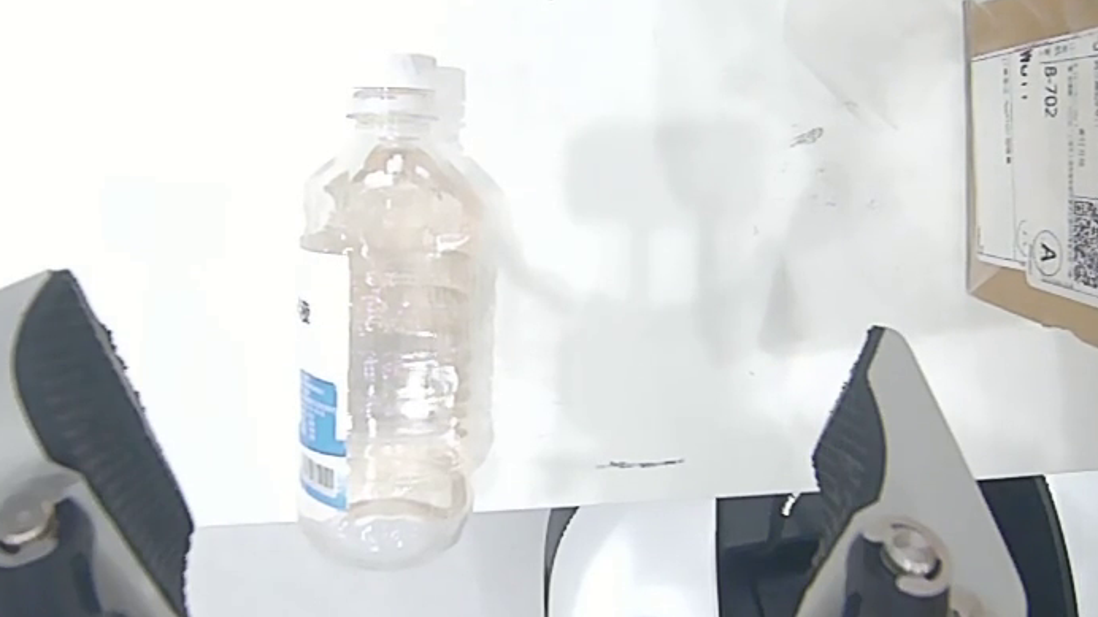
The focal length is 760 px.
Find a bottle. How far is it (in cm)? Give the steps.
Location: (394, 257)
Edges: (299, 310), (476, 310)
Span in pixels = 476 − 299 = 177 px
Real span ≈ 6.6 cm
Depth = focal length × real span ÷ span in pixels = 760 × 6.6 ÷ 177 = 28.3 cm
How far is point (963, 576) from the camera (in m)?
0.087
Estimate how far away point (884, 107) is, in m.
0.283
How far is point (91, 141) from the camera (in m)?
0.307
